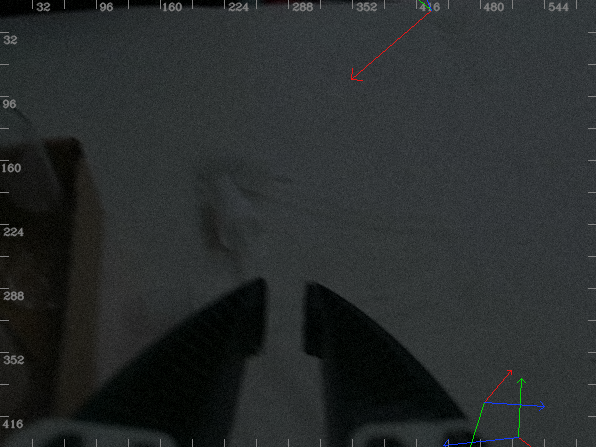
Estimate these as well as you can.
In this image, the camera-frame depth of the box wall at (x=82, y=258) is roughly 19 centimeters.
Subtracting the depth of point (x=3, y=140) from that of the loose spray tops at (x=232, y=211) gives 9 centimeters.
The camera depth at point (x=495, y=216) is 28 centimeters.
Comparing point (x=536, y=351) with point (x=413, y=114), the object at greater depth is point (x=413, y=114).
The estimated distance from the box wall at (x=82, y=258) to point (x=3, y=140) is 6 centimeters.
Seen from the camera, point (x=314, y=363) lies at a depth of 21 centimeters.
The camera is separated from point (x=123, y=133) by 30 centimeters.
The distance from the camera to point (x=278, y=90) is 34 centimeters.
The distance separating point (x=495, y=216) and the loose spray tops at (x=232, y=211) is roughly 15 centimeters.
